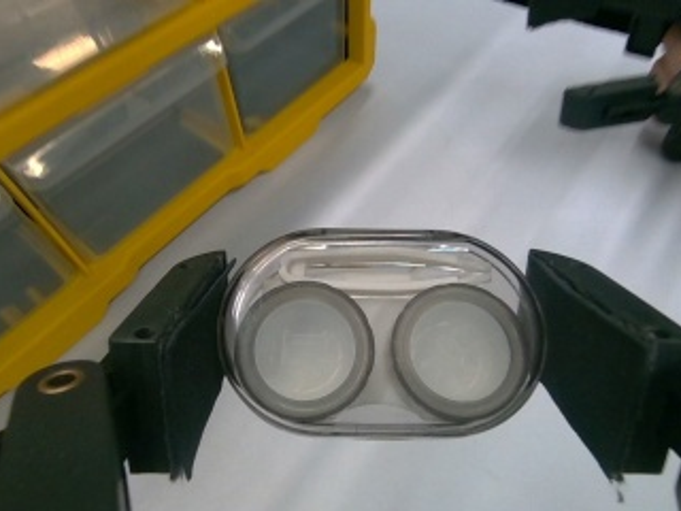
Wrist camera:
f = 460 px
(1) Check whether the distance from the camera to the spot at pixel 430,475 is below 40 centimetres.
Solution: yep
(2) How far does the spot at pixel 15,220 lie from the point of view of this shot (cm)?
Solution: About 19.8 centimetres.
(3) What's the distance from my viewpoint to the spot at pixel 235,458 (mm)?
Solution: I'd estimate 216 millimetres.
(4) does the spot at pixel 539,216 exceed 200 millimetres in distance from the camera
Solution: yep
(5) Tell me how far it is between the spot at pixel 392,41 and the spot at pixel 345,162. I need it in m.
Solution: My estimate is 0.153 metres.
